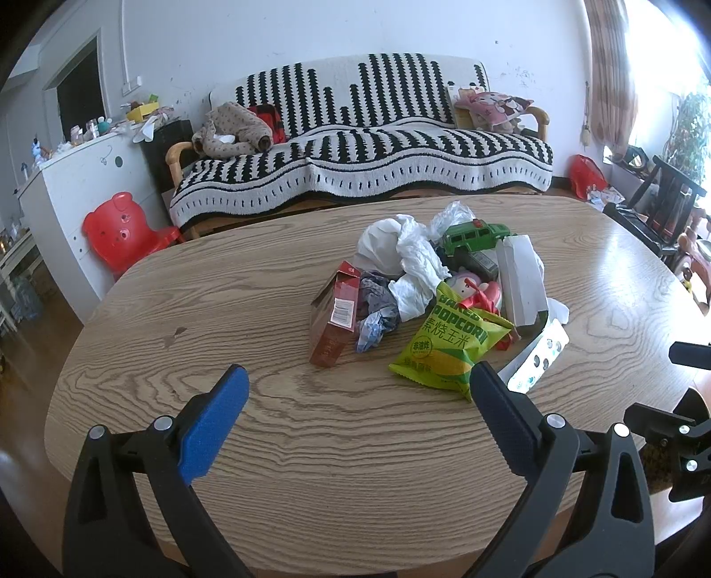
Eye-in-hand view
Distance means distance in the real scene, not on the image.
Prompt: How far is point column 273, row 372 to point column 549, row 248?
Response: Approximately 43.2 centimetres

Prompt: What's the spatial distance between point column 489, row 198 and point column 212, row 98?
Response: Approximately 156.0 centimetres

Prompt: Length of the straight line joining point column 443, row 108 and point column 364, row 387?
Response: Approximately 151.3 centimetres

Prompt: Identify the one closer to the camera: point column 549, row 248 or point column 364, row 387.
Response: Point column 364, row 387

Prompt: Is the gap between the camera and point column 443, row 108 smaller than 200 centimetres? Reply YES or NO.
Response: YES

